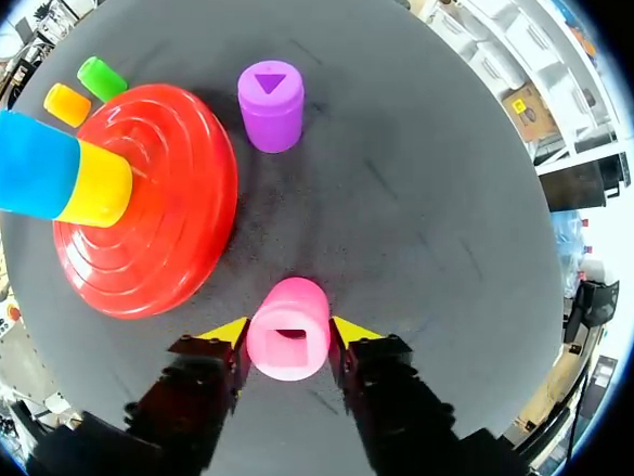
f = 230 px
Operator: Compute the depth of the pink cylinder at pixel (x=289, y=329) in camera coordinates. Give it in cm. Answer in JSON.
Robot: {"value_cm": 8.3}
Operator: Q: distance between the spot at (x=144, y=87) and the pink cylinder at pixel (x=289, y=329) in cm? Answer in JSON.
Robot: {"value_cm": 18.7}
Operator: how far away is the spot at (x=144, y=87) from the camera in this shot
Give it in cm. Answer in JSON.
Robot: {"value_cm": 10.4}
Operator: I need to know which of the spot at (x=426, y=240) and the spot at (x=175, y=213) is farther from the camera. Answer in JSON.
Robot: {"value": "spot at (x=426, y=240)"}
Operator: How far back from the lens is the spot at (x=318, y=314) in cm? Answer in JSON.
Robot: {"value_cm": 9.0}
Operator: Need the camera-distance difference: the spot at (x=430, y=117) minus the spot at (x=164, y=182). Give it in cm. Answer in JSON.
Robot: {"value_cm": 4.8}
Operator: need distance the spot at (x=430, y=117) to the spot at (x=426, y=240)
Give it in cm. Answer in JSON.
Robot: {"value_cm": 10.2}
